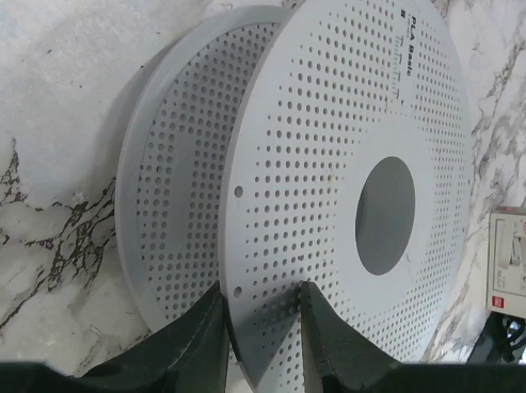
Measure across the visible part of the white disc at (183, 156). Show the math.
Real size ≈ 14.7 cm
Endpoints: (142, 315), (221, 15)
Size in the image = sqrt((221 - 142)^2 + (315 - 15)^2) = 310 px
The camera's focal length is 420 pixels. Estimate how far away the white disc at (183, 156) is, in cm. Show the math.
Depth = focal length * real size / size in the image = 420 * 14.7 / 310 = 19.9 cm
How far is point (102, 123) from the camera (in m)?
0.178
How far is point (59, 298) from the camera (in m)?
0.176
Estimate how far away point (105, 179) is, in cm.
18.2
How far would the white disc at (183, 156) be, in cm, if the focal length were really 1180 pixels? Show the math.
Depth = focal length * real size / size in the image = 1180 * 14.7 / 310 = 56.0 cm
